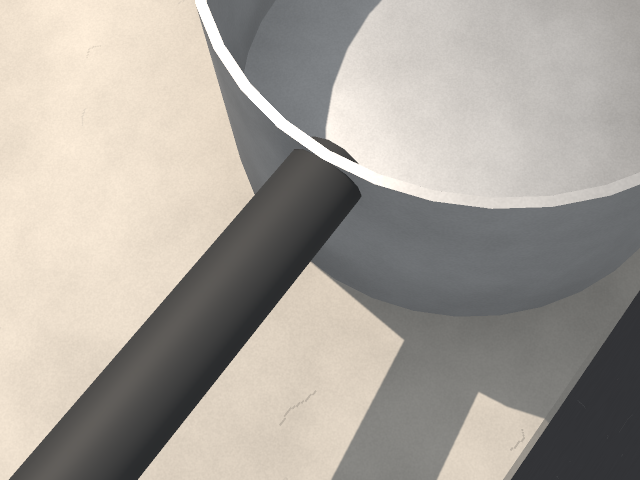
camera depth of the spot at column 271, row 73: 14.8 in
depth at the spot at column 594, row 457: 38.9 in
the spot at column 54, row 474 depth value: 8.4 in
the spot at column 18, row 330 camera range: 13.6 in
range to the spot at column 427, row 61: 14.8 in
lens-to-spot at column 400, row 26 distance: 15.0 in
